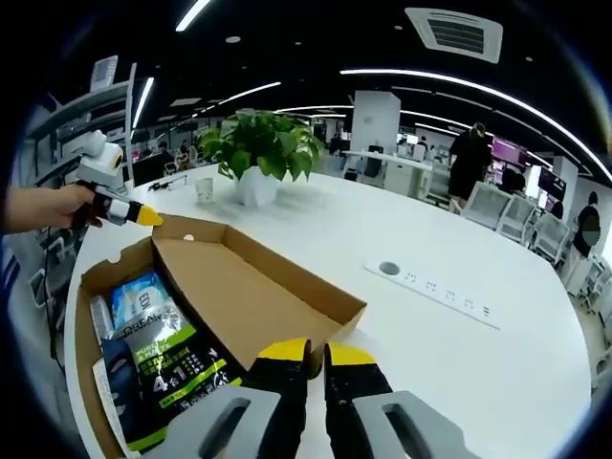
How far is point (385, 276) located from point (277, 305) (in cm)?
20.5

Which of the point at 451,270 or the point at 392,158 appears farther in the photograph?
the point at 392,158

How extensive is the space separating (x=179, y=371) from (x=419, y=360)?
10.02 inches

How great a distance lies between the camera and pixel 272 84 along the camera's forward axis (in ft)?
13.24

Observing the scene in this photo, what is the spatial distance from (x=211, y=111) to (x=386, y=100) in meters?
5.28

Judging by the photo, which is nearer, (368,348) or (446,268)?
(368,348)

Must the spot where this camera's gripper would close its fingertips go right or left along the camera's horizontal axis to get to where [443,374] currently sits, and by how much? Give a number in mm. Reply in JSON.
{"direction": "right", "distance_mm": 145}

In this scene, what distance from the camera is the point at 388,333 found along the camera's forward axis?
237 millimetres

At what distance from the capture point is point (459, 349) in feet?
0.66

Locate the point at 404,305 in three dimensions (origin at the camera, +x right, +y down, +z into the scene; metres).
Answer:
(0.138, 0.092, 0.281)

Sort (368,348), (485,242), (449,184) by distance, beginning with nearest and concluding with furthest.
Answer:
(368,348)
(485,242)
(449,184)

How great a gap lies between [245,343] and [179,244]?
0.722ft

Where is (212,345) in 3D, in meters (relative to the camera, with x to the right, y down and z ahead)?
(-0.087, 0.085, 0.141)

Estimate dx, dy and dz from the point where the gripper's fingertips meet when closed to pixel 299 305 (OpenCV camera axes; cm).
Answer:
(-3.1, 2.0, 11.9)

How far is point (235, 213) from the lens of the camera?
0.54m

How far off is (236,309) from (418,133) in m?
7.07

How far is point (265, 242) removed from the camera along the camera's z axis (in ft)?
1.37

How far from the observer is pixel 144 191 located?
83.1cm

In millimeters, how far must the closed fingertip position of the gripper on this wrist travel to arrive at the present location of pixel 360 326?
139

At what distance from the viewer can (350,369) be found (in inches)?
2.98

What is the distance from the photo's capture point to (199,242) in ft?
1.03

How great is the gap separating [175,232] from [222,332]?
0.23 m

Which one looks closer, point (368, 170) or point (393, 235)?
point (393, 235)

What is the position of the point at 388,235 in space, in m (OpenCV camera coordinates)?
(0.182, -0.025, 0.480)

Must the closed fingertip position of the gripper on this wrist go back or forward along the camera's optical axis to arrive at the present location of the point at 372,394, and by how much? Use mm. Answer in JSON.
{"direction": "back", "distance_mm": 71}

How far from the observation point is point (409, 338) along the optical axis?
0.23 meters

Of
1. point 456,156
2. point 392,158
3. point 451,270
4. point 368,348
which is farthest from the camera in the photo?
point 392,158
